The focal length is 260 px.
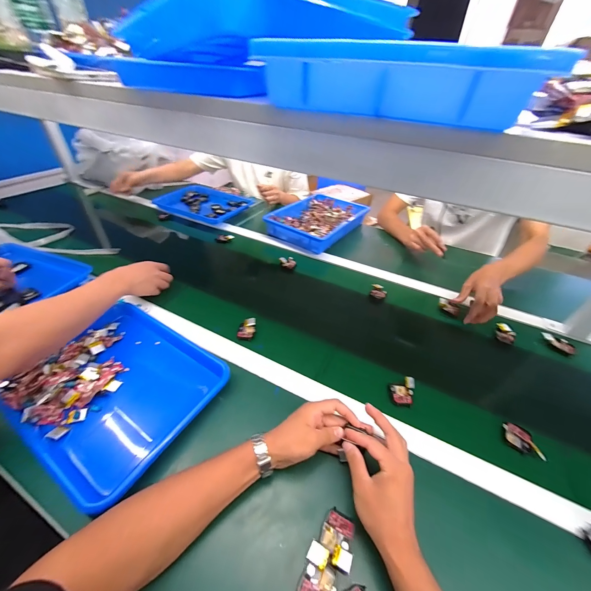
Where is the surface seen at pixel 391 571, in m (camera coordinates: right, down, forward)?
(0.100, 0.289, 0.272)

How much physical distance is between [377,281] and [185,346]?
22.39 inches

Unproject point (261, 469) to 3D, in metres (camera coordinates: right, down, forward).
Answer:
(-0.044, 0.225, 0.338)

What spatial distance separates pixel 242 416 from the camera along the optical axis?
0.447 metres

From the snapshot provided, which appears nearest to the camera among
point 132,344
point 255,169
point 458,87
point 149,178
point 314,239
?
point 458,87

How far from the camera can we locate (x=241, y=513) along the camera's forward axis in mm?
343

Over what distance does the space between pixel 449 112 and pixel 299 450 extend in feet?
1.274

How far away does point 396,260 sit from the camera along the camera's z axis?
0.847 metres

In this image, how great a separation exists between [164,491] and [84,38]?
70.9 cm

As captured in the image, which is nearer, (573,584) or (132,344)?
(573,584)

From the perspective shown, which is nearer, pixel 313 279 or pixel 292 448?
pixel 292 448

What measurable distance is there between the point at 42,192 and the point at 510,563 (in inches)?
69.24

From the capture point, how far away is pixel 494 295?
579 millimetres

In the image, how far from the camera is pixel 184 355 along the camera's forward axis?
1.679 feet

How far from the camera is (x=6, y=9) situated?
0.466 m

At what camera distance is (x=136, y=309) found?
1.891ft

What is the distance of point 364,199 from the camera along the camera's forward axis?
2.340 metres

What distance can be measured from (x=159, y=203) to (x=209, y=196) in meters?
0.188

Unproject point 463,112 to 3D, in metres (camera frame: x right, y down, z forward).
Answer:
(0.120, -0.130, 0.186)

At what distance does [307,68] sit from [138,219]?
4.215 feet

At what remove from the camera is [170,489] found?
0.994ft

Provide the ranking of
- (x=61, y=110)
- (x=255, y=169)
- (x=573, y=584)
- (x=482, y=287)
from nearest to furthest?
1. (x=573, y=584)
2. (x=61, y=110)
3. (x=482, y=287)
4. (x=255, y=169)

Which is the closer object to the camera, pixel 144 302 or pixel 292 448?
pixel 292 448
